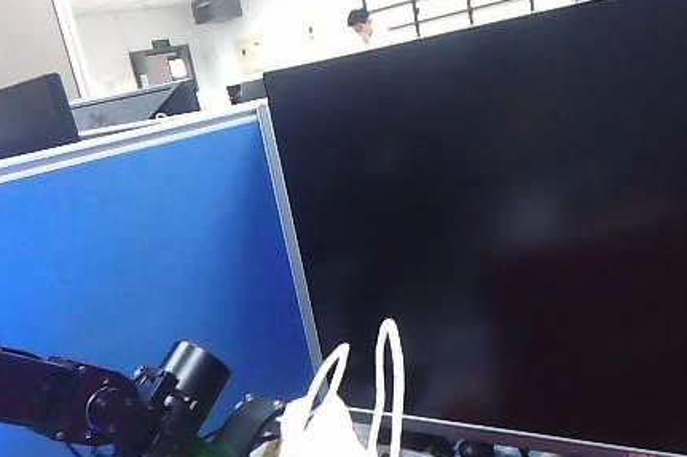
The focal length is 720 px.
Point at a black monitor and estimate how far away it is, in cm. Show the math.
Pixel: (566, 207)
Endpoints: (551, 11), (551, 433)
Apparent size = 433 - 11 = 422 px
True size ≈ 34.7 cm
Depth = focal length · true size / apparent size = 720 · 34.7 / 422 = 59.2 cm
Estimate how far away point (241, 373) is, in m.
0.995
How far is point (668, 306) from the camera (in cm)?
53.7
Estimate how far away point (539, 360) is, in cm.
61.0
